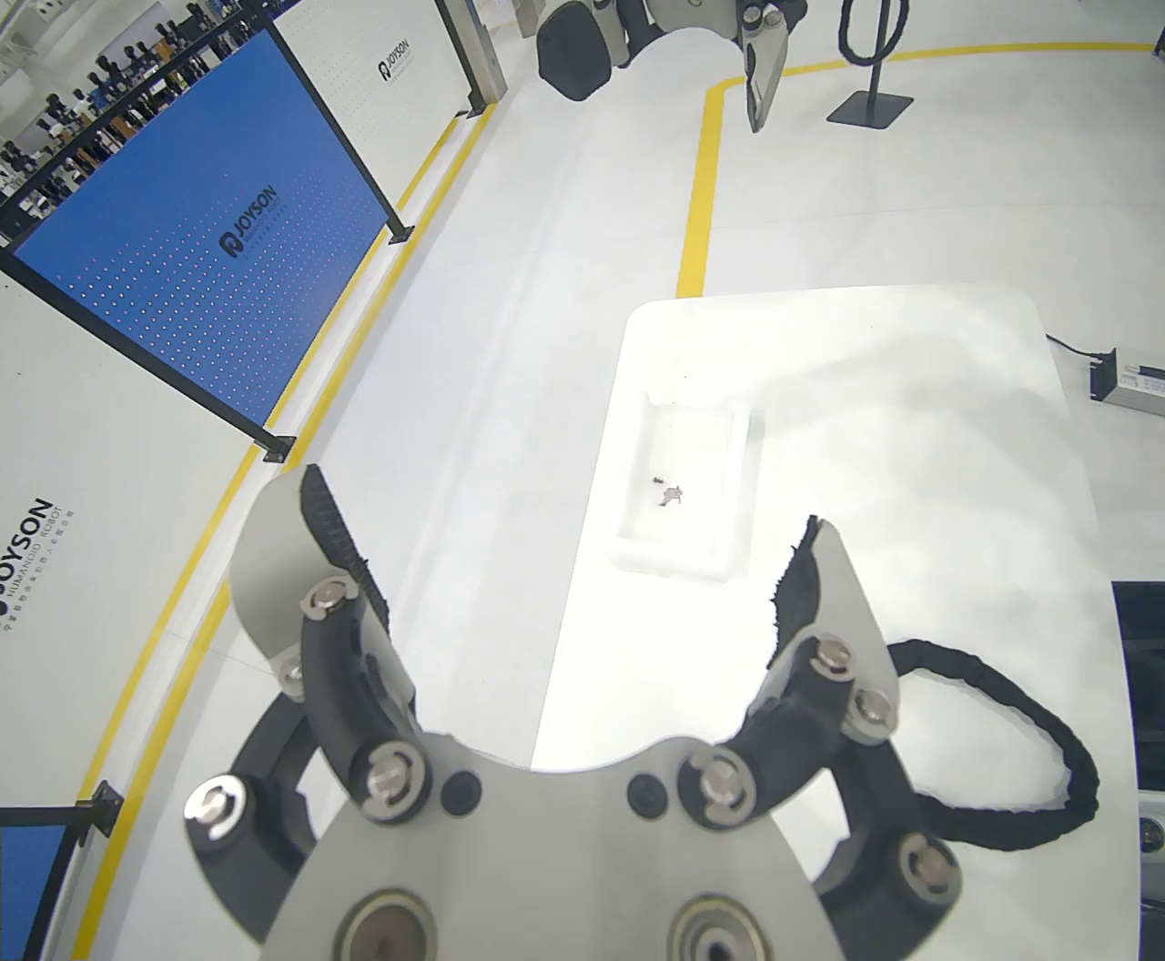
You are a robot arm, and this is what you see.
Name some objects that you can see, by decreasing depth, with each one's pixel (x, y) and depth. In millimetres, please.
white partition panel: [390, 74], 2352 mm
black metal stand: [870, 109], 1785 mm
blue partition panel: [221, 238], 1654 mm
small metal part: [330, 592], 87 mm
small metal part: [831, 658], 82 mm
small metal part: [870, 704], 78 mm
small metal part: [218, 804], 66 mm
small metal part: [460, 794], 62 mm
small metal part: [647, 796], 62 mm
small metal part: [395, 778], 61 mm
small metal part: [728, 785], 61 mm
small metal part: [932, 874], 60 mm
small metal part: [711, 927], 50 mm

